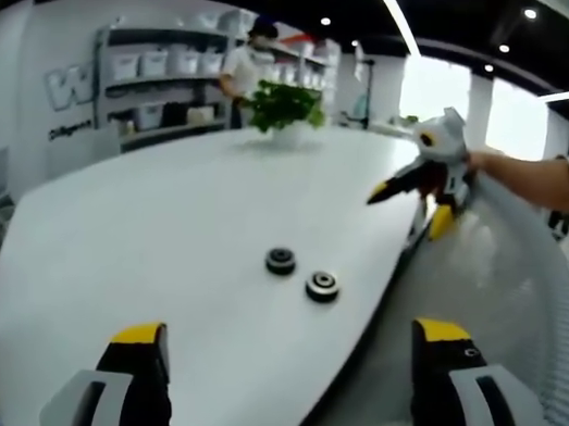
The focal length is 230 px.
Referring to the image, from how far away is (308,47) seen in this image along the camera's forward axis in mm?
3042

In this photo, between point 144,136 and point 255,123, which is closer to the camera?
point 255,123

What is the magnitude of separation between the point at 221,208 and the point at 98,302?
0.31m

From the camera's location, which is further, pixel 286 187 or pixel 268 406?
pixel 286 187

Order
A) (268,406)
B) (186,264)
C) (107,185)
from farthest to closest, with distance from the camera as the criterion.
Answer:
(107,185)
(186,264)
(268,406)

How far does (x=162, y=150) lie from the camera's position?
0.96 meters

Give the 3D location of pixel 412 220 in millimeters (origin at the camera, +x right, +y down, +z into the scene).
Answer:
(296, 15, 475)

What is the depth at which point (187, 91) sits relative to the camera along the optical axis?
240.3 cm

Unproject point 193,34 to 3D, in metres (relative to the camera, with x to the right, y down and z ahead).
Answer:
(-0.962, -1.896, 1.750)

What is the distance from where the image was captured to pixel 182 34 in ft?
5.54

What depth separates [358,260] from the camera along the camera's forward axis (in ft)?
1.13

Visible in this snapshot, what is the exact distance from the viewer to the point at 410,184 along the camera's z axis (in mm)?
334

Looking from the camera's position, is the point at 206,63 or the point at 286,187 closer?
the point at 286,187

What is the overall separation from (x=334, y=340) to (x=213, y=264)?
0.644ft

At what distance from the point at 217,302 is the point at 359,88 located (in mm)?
5376

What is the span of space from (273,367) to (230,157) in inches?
30.18

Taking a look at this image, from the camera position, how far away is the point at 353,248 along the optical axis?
1.216 ft

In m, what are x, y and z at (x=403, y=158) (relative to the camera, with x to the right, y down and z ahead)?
(0.605, -0.283, 1.047)

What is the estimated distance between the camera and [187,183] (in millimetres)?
590

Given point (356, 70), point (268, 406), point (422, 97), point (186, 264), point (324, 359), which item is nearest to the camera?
point (268, 406)

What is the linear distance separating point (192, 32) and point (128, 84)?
2.760 feet

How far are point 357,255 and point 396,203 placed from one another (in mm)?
270

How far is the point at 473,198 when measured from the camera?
0.887 feet
